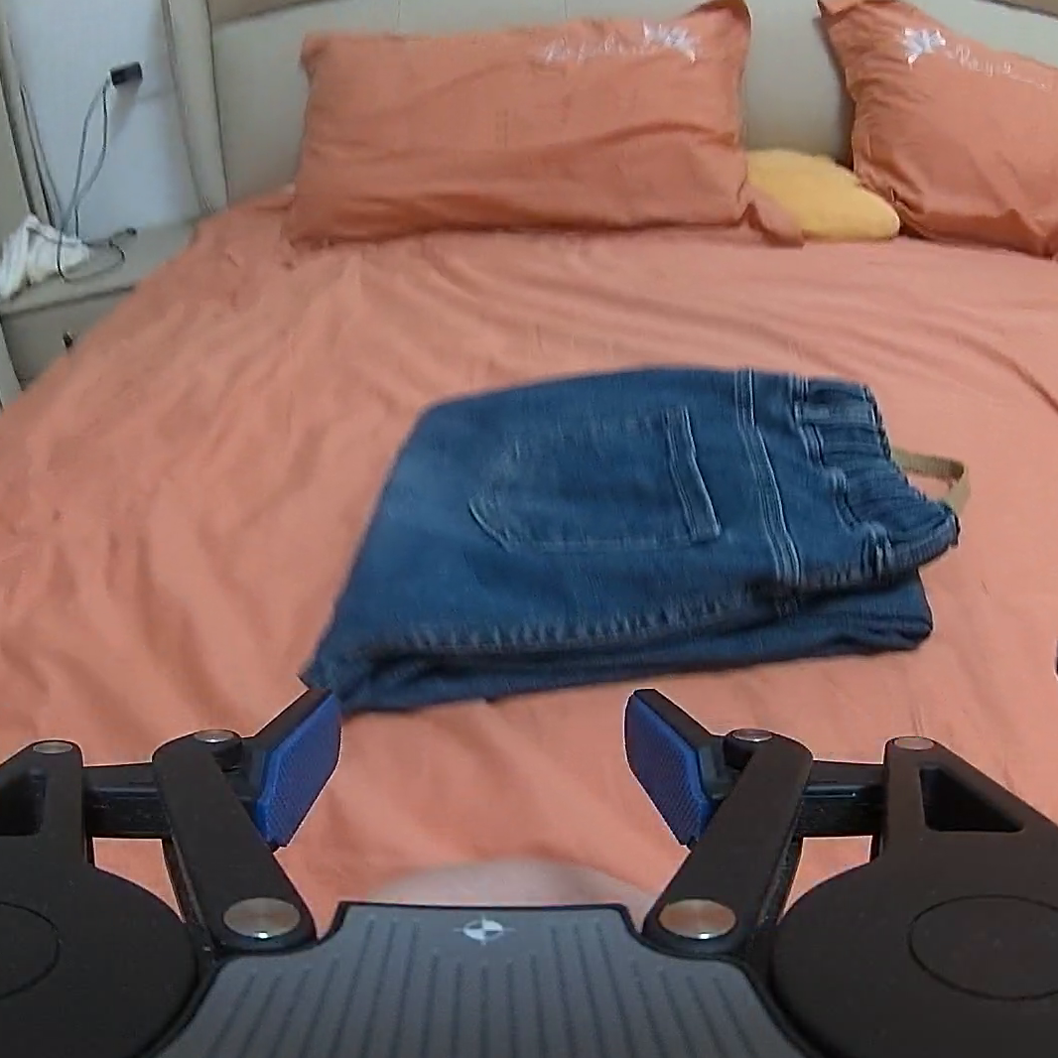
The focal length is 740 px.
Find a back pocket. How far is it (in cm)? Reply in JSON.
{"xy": [591, 483], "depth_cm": 46.0}
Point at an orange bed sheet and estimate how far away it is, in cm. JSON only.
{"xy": [122, 568], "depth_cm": 47.3}
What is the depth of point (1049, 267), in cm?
76.3
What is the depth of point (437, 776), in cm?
34.5
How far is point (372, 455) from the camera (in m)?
0.564
